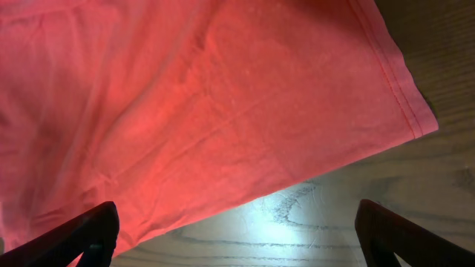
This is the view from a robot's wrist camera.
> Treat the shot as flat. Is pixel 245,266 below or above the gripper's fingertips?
Pixel 245,266 appears below the gripper's fingertips in the shot.
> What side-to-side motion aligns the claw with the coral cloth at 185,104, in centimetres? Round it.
Maybe 6 centimetres left.
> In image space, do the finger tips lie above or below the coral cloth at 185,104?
In the photo, the finger tips are below the coral cloth at 185,104.
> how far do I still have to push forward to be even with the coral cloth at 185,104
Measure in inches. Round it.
Roughly 8 inches ahead of the tips.
